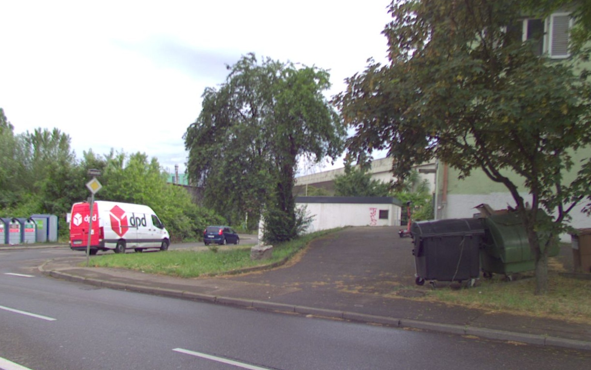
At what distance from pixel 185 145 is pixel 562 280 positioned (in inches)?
509

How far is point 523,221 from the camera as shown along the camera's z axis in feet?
34.3

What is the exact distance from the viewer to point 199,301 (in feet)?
33.4

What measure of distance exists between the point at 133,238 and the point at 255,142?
11.0 meters

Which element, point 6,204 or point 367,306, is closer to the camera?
point 367,306

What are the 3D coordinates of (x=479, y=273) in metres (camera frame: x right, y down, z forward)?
(3.75, 1.79, 10.30)

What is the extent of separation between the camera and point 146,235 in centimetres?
2516

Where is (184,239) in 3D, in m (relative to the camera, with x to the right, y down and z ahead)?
(-10.72, 5.05, 45.20)

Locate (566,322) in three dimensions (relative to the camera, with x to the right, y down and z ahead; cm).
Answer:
(410, 205, 773)

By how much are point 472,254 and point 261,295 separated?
14.5 feet

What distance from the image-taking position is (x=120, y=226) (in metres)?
23.1

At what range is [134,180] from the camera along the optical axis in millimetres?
39056

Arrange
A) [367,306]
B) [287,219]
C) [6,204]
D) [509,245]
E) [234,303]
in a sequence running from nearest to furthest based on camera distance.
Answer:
1. [367,306]
2. [234,303]
3. [509,245]
4. [287,219]
5. [6,204]

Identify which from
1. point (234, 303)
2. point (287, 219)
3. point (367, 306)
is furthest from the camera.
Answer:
point (287, 219)

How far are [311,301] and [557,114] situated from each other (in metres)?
5.41

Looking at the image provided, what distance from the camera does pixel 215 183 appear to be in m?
16.7

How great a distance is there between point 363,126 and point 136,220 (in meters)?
18.6

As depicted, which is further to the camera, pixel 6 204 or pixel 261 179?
pixel 6 204

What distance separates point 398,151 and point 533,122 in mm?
2654

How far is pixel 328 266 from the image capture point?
531 inches

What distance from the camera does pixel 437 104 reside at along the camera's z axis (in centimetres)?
774

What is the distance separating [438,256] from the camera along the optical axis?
33.7 ft

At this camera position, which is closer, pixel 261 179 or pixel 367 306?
pixel 367 306
